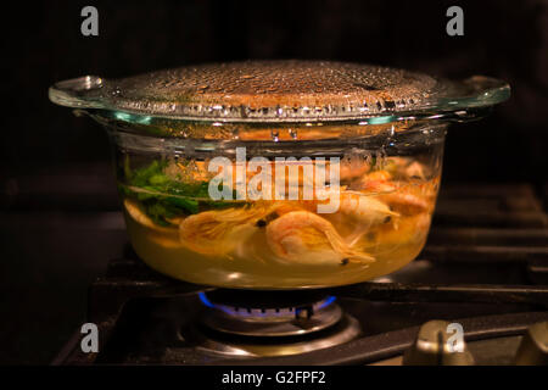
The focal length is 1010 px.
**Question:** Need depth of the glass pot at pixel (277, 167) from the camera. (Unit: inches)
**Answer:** approximately 23.2 inches

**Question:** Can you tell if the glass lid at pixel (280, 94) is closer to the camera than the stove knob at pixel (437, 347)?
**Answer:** no

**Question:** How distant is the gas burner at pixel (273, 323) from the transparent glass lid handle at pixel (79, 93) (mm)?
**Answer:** approximately 191 millimetres

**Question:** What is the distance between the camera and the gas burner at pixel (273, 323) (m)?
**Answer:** approximately 0.646 metres

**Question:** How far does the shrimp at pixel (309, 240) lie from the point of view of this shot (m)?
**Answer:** approximately 0.592 metres

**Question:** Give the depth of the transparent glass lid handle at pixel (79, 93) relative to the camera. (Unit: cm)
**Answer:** approximately 63.4 centimetres

